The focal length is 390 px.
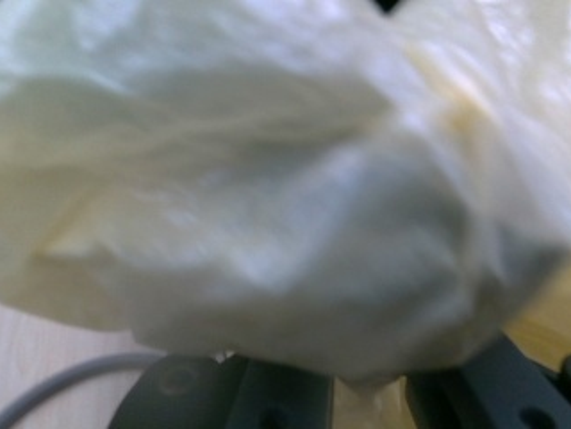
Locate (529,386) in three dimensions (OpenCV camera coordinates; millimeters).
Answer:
(37, 26, 55)

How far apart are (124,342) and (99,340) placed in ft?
0.084

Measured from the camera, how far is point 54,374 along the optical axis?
0.366 meters

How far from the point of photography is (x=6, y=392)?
36.1cm

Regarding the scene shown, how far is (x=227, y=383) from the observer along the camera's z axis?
6.3 centimetres

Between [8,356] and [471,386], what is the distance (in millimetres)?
455

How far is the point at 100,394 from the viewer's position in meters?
0.354

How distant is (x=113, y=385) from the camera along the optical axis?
0.360 meters

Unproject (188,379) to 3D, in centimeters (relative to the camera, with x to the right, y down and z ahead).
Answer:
(-1.5, 2.6, 6.3)

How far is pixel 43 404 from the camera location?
0.350m

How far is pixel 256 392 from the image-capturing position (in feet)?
0.193

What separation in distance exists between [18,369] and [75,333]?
5.1cm

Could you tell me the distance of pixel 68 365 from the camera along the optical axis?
14.87 inches

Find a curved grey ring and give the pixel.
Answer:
(54, 383)
